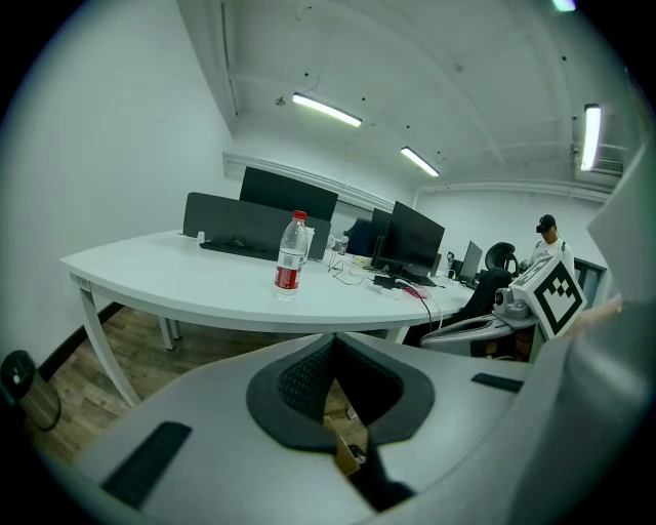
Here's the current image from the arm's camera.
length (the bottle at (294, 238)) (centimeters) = 22.4
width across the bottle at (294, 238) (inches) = 2.3
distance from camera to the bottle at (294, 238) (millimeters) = 358
